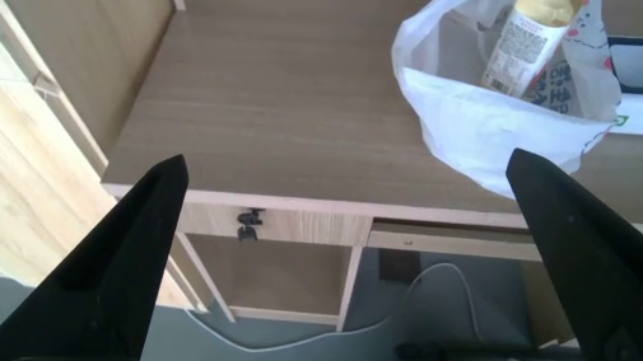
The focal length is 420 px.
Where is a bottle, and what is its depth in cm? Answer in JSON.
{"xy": [549, 3], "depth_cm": 44.1}
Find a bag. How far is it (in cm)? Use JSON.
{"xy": [480, 123], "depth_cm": 42.2}
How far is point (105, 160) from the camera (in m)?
0.54
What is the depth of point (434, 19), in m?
0.51
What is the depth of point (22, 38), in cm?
38.8
